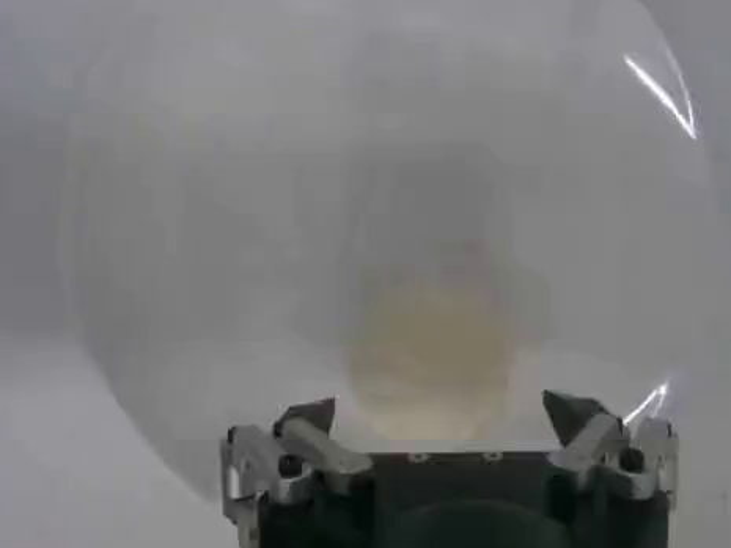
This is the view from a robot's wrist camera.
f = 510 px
Operator: Is it more than 0.31 metres from the camera to the spot at pixel 348,332?
Robot: no
Operator: How far away from the viewer does the spot at pixel 654,30 sit? Give it in m. Round it.
Robot: 0.25
Operator: What distance separates the spot at pixel 686,355 from the camera? Give it in m. Round it.
Robot: 0.27
Operator: Guess how far the spot at pixel 566,266 is from the lens. Give it in m. Round it.
Robot: 0.26
Operator: The spot at pixel 673,68 closer than 0.1 metres to the lens?
Robot: no
